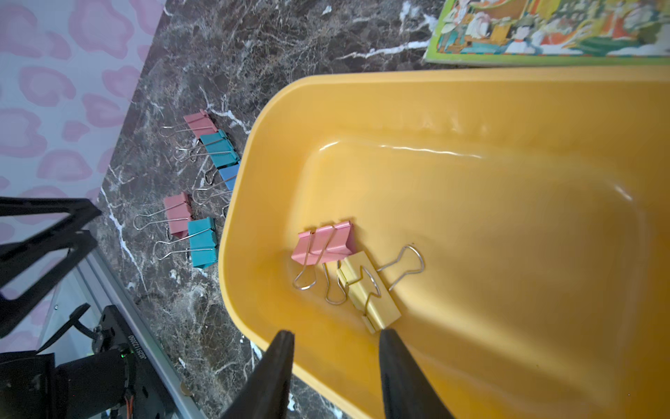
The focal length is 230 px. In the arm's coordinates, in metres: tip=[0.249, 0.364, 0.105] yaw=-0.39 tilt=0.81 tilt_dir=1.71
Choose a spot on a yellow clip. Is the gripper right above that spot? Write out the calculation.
Yellow clip: pixel (357, 272)
Where the gripper would land: (383, 313)
Offset right in the image ≈ -0.017 m
Offset up in the image ≈ 0.024 m
Image right, in the arm's axes = (cos(yaw), sin(yaw)) = (cos(-0.39), sin(-0.39)) = (0.925, -0.380)
Image up, in the arm's axes = (-sin(yaw), cos(yaw)) = (0.380, 0.925)
Move = offset right × image right + offset up × image up = -0.017 × (0.925, -0.380) + 0.024 × (0.380, 0.925) = (-0.007, 0.029) m
Goal = tip + move = (0.249, 0.364) + (-0.007, 0.029) = (0.242, 0.393) m
Length of the move = √((-0.007)² + 0.029²) = 0.030 m
Lined up (within 0.02 m)? 0.030 ≥ 0.02, so no
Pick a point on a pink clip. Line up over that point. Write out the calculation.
Pink clip: pixel (340, 246)
Where the gripper would land: (383, 313)
Offset right in the image ≈ -0.029 m
Offset up in the image ≈ 0.042 m
Image right, in the arm's axes = (cos(yaw), sin(yaw)) = (cos(-0.39), sin(-0.39)) = (0.925, -0.380)
Image up, in the arm's axes = (-sin(yaw), cos(yaw)) = (0.380, 0.925)
Move = offset right × image right + offset up × image up = -0.029 × (0.925, -0.380) + 0.042 × (0.380, 0.925) = (-0.011, 0.050) m
Goal = tip + move = (0.249, 0.364) + (-0.011, 0.050) = (0.238, 0.414) m
Length of the move = √((-0.011)² + 0.050²) = 0.051 m
Lined up before moving (within 0.02 m)? 0.051 ≥ 0.02, so no
